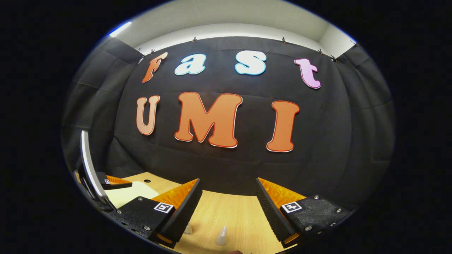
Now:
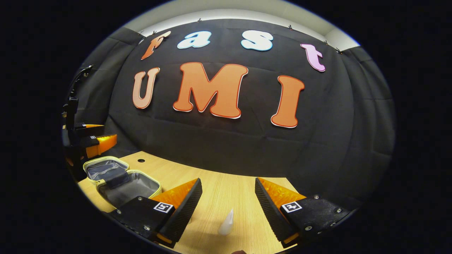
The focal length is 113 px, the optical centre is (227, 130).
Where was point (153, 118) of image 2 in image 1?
[157, 145]
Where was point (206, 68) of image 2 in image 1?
[202, 99]
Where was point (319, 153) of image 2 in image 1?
[317, 171]
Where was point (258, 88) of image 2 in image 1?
[253, 116]
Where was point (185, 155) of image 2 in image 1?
[189, 179]
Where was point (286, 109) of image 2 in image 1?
[282, 135]
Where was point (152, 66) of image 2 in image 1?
[153, 93]
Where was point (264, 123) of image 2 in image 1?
[260, 150]
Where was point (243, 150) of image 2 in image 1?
[242, 175]
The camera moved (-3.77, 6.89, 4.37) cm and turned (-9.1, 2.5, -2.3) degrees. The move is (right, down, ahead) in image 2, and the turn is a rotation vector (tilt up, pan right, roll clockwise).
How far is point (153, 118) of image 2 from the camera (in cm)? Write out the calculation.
Same point in image 1: (157, 145)
Lens distortion: too large to triangulate
Depth by eye ≈ 57.0 cm
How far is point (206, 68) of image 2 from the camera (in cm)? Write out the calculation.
Same point in image 1: (202, 99)
Lens distortion: too large to triangulate
Depth by eye ≈ 47.7 cm
